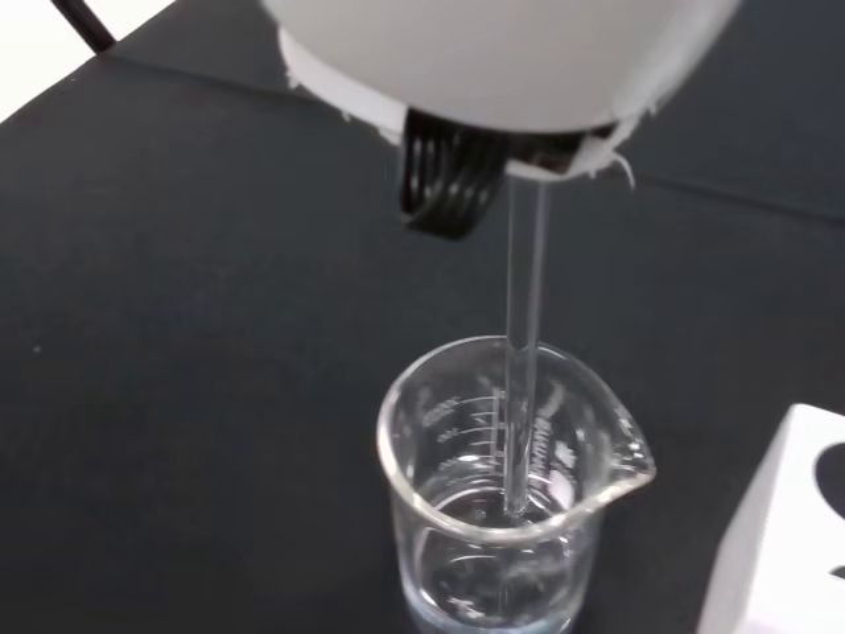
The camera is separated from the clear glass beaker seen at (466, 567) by 8.7 inches.
